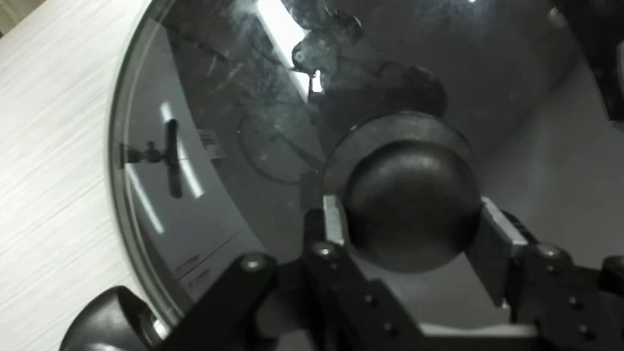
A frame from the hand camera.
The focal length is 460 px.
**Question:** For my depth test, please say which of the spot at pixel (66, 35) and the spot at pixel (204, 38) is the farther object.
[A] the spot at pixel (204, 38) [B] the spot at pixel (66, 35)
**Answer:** B

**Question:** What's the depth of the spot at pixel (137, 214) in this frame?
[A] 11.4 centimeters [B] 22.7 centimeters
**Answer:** B

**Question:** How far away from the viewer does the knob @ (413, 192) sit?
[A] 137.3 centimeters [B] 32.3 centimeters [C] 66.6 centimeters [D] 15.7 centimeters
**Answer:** D

